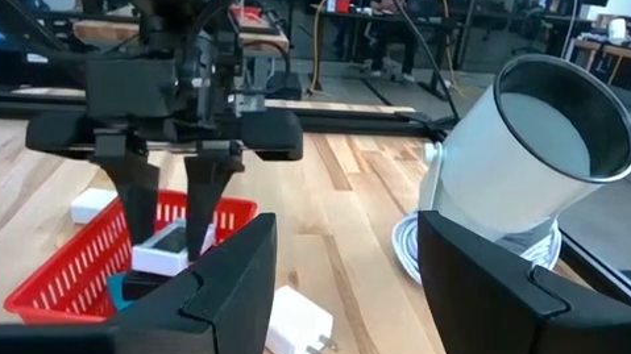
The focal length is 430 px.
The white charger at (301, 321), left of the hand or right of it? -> Left.
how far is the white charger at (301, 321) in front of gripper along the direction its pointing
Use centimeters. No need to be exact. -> 14 cm.
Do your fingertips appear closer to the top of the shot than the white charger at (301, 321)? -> Yep.
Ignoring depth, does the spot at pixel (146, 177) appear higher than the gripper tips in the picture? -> Yep.
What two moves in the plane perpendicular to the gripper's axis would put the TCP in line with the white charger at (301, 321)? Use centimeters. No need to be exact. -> Left 2 cm and down 15 cm.
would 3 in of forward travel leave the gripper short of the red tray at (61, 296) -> Yep.
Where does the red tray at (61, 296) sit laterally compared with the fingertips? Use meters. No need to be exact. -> Left 0.18 m.
